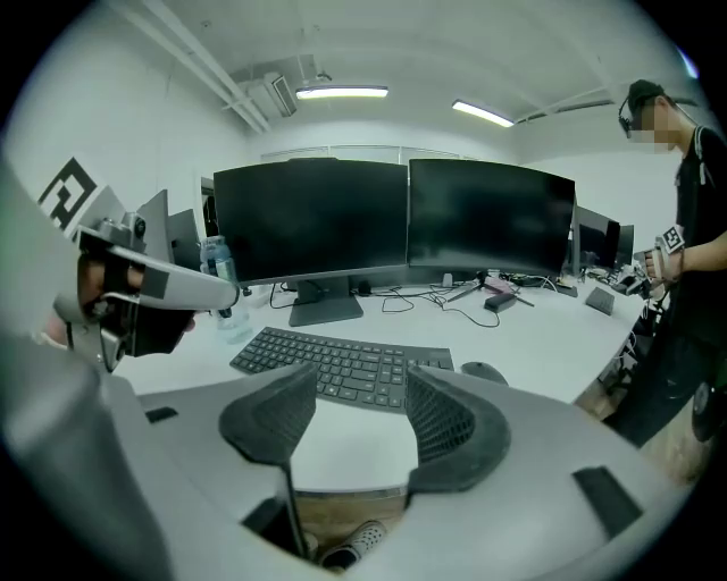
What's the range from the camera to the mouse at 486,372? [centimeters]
23.7 cm

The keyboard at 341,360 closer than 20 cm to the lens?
no

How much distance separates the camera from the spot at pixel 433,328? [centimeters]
41.0 cm

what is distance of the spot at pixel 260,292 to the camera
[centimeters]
63.6 cm

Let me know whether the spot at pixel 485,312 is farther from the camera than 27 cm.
yes

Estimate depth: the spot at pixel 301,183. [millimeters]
381 mm

